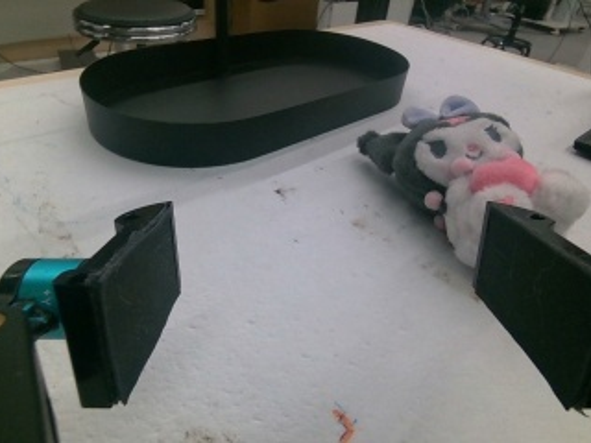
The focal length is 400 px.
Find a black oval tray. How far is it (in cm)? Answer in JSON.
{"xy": [189, 111], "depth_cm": 31.5}
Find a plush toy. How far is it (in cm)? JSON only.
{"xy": [458, 168], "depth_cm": 19.6}
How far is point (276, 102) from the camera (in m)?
0.345
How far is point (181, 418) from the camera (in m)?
0.132
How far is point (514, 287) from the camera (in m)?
0.091
